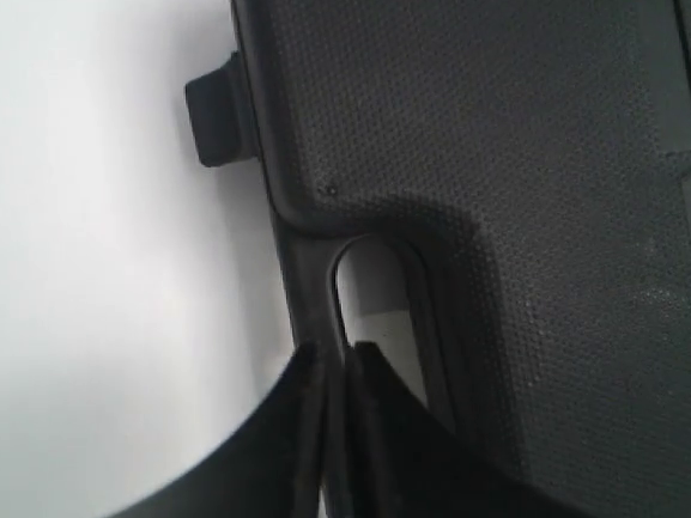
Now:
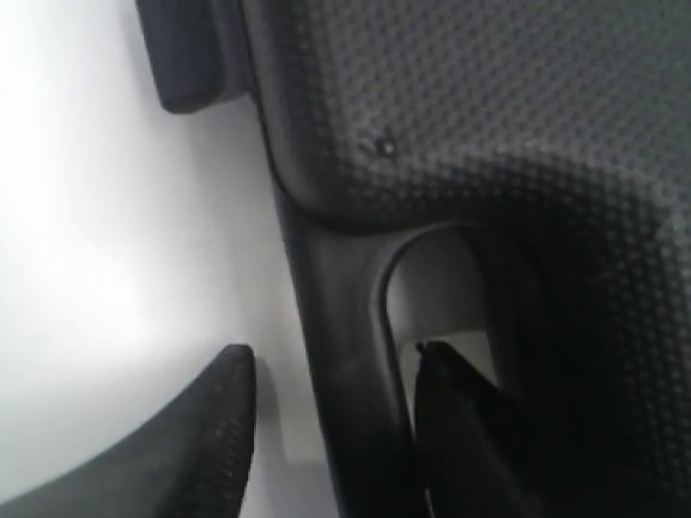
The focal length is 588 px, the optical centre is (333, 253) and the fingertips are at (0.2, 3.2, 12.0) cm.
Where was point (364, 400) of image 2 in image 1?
[321, 335]
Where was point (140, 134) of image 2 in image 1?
[181, 180]
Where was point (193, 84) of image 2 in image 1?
[220, 148]
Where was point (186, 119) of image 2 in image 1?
[215, 170]
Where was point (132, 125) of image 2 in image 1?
[177, 173]
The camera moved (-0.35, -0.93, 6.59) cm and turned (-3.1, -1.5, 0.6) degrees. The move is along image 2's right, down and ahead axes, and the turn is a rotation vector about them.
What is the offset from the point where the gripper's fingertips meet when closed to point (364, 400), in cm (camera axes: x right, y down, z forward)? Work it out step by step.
In image 1: (321, 335)
Lens distortion: small
With the camera's turn undone = (321, 335) rotated by (3.1, 1.5, -0.6) degrees = (337, 303)
Shift in y = 303 − 400 = -97 px
Pixels from centre = 303 − 253 = 50 px
Depth = (focal length × move down − pixels from centre × move ahead) ÷ shift = (588 × (-0.93) − 50 × 6.59) ÷ (-97) = (-546.84 − 329.5) ÷ (-97) = -876.34 ÷ (-97) = 9.0 cm
Right of the camera = (x − centre x) × depth ÷ focal length = (364 − 333) × 9.0 ÷ 588 = 0.5 cm
Down from the camera = (y − centre y) × depth ÷ focal length = (400 − 253) × 9.0 ÷ 588 = 2.2 cm
From the fingertips = (right, down, depth) − fingertips = (0.5, 2.2, 9.0) − (0.2, 3.2, 12.0) = (0.3, -1.0, -3.0) cm
Between the fingers? no
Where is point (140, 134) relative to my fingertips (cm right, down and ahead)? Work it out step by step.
In image 1: (181, 180)
Lens distortion: small
With the camera's turn undone = (181, 180) rotated by (3.1, 1.5, -0.6) degrees = (195, 150)
Shift in x = 195 − 140 = 55 px
Pixels from centre = 195 − 333 = -138 px
Depth = (focal length × move right − pixels from centre × move ahead) ÷ shift = (588 × (-0.35) − (-138) × 6.59) ÷ 55 = (-205.8 − (-909.42)) ÷ 55 = 703.62 ÷ 55 = 12.8 cm
Right of the camera = (x − centre x) × depth ÷ focal length = (140 − 333) × 12.8 ÷ 588 = -4.2 cm
Down from the camera = (y − centre y) × depth ÷ focal length = (134 − 253) × 12.8 ÷ 588 = -2.6 cm
From the fingertips = (right, down, depth) − fingertips = (-4.2, -2.6, 12.8) − (0.2, 3.2, 12.0) = (-4.4, -5.8, 0.8) cm
Between the fingers? no
